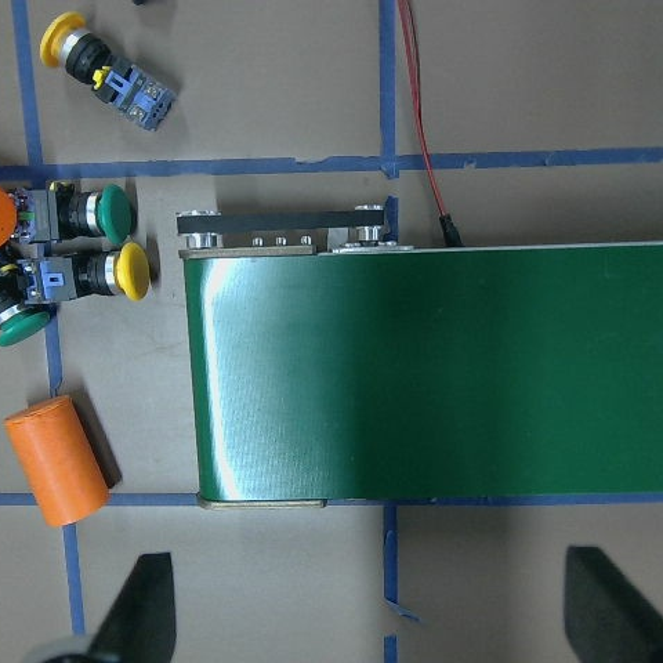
left/right shift for the green button at pixel (112,207):
Left by 145 mm
Tool tip up/down in camera frame to the green button at pixel (112,207):
Up
